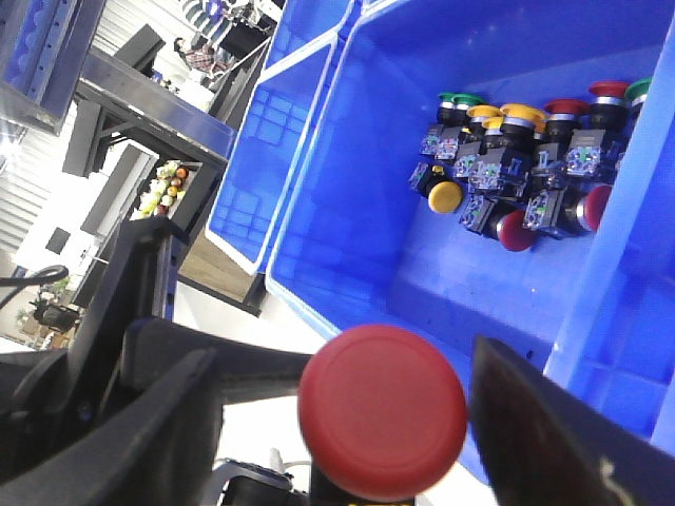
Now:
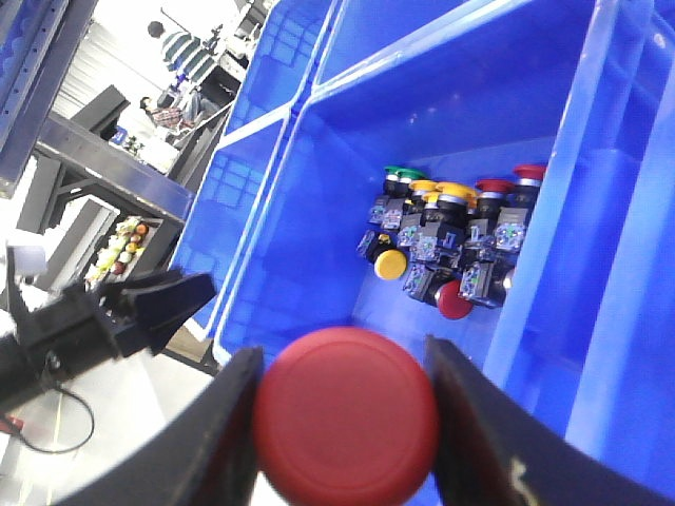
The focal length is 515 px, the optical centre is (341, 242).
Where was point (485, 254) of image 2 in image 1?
[554, 181]
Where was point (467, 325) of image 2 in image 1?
[531, 256]
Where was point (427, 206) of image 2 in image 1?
[488, 132]
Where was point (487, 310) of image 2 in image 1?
[554, 241]
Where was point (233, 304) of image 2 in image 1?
[283, 238]
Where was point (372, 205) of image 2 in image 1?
[425, 135]
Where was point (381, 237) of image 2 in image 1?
[434, 169]
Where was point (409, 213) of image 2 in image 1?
[466, 142]
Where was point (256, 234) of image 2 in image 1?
[305, 167]
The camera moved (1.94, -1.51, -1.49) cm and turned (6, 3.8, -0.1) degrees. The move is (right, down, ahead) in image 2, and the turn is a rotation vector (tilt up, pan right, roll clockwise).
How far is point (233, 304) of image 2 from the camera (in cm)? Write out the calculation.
Match in image 1: (283, 238)
Lens distortion: small
With the camera's turn undone = (283, 238) rotated by (-6, -3.8, 0.1) degrees = (248, 292)
Shift in x = 248 - 233 = 15 px
Pixels from centre = 248 - 341 = -93 px
Depth = (focal length * move right - pixels from centre * move ahead) / shift = (515 * 1.94 - (-93) * (-1.49)) / 15 = (999.1 - 138.57) / 15 = 860.53 / 15 = 57.4 cm
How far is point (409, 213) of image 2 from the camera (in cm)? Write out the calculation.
Match in image 1: (466, 142)
Lens distortion: small
With the camera's turn undone = (466, 142) rotated by (-6, -3.8, 0.1) degrees = (429, 198)
Shift in x = 429 - 409 = 20 px
Pixels from centre = 429 - 341 = 88 px
Depth = (focal length * move right - pixels from centre * move ahead) / shift = (515 * 1.94 - 88 * (-1.49)) / 20 = (999.1 - (-131.12)) / 20 = 1130.22 / 20 = 56.5 cm
